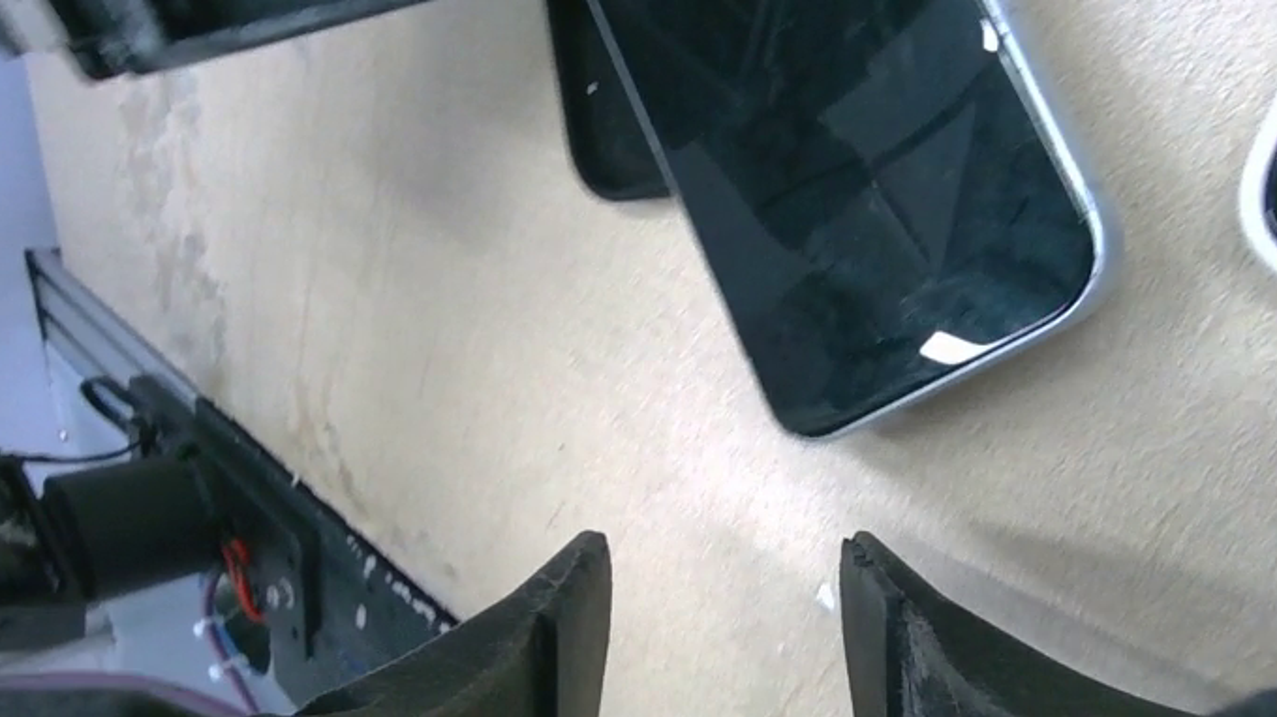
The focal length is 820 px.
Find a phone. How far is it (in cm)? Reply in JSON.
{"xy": [881, 186], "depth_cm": 13.7}
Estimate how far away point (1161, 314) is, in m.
0.128
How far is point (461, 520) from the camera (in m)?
0.279
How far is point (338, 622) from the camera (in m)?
0.359
